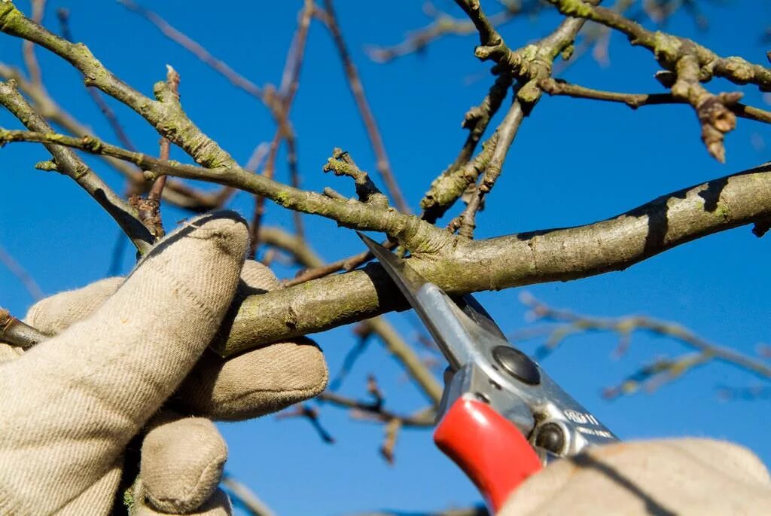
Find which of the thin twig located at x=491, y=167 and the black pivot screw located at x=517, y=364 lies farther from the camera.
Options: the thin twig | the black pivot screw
the thin twig
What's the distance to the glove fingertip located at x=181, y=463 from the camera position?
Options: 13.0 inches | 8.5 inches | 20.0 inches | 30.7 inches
20.0 inches
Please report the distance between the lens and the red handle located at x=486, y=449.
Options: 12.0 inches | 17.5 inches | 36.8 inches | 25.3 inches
17.5 inches
